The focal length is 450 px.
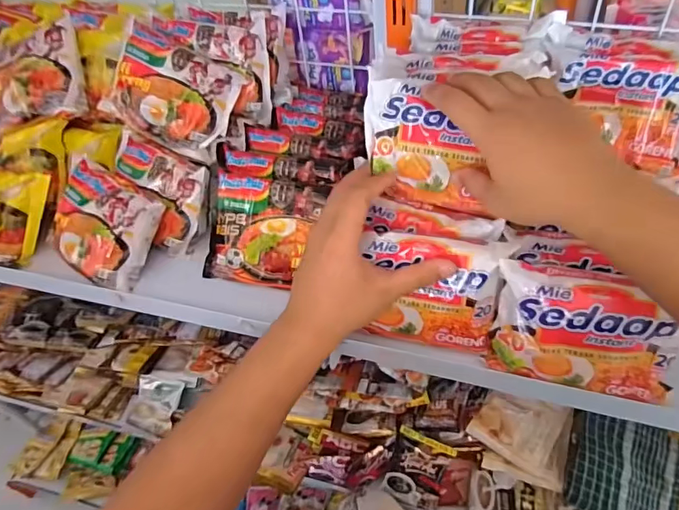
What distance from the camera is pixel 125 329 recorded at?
34.05 inches

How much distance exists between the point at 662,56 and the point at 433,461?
0.57m

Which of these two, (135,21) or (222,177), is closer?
(222,177)

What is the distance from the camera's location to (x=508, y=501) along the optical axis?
0.61 m

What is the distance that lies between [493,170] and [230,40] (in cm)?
34.4

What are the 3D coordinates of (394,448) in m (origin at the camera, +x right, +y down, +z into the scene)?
(0.084, 0.283, 0.656)

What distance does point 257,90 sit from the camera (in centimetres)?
51.9

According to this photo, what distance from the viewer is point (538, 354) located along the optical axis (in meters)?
0.32

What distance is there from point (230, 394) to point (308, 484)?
2.580 feet

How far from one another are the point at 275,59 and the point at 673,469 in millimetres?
718

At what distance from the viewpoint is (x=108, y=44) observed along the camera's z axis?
536mm

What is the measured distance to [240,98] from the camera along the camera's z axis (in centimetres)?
51.4

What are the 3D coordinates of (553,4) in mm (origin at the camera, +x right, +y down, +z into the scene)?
(963, -1124, 1872)

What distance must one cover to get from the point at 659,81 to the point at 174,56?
1.563 feet

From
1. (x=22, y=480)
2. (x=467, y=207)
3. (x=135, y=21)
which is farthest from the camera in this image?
(x=22, y=480)

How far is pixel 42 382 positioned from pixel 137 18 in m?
0.66

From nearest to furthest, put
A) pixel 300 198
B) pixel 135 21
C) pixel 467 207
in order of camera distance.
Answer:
pixel 467 207, pixel 300 198, pixel 135 21

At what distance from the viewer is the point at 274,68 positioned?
1.724 feet

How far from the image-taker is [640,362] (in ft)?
0.99

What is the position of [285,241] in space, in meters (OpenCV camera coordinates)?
(-0.048, -0.014, 0.435)

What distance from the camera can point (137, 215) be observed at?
0.46m

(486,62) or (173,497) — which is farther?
(486,62)

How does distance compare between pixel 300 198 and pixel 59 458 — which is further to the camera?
pixel 59 458
